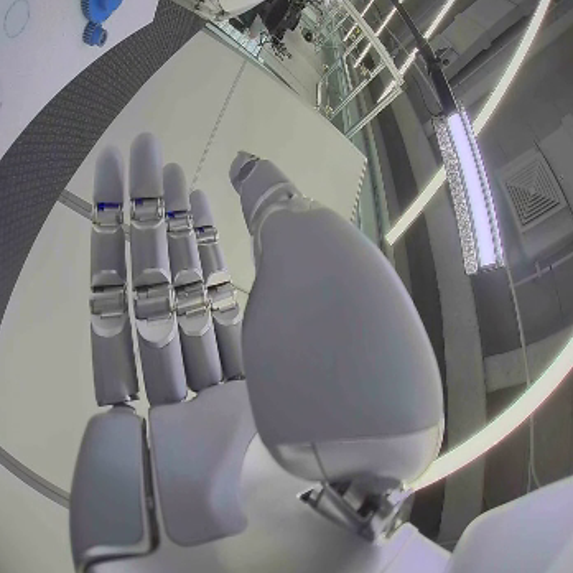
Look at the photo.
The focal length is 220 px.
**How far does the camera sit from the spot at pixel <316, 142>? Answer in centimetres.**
around 110.1 cm

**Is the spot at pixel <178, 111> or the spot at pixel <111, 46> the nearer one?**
the spot at pixel <111, 46>

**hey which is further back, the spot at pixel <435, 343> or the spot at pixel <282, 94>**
the spot at pixel <435, 343>

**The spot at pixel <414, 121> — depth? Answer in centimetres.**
around 218.4 cm

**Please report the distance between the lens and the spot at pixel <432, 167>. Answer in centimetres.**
around 203.1 cm

